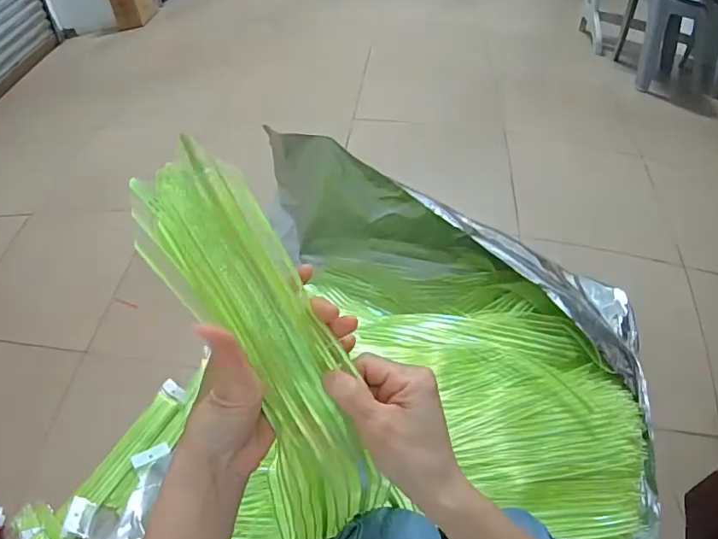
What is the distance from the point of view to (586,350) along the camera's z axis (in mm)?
894

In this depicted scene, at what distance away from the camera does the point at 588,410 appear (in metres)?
0.835

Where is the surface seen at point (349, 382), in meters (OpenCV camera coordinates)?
(-0.005, 0.067, 0.311)

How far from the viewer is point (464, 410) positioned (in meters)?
0.834

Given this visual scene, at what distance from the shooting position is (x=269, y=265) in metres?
0.320

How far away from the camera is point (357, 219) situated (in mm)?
1160

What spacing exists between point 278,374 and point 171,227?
0.109 metres

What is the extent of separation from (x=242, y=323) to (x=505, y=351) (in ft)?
2.371

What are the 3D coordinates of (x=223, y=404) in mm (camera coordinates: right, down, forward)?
(-77, 77, 287)

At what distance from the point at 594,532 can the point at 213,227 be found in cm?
78.4

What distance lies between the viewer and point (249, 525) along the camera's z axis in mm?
792

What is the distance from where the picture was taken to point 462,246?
1155 millimetres

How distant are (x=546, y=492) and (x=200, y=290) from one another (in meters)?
0.723

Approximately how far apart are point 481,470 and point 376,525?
0.345 meters

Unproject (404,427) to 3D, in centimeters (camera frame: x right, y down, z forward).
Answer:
(2.8, 9.1, 29.8)

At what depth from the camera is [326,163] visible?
43.68 inches

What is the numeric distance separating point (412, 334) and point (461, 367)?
113 mm

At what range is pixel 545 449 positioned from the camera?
807 millimetres
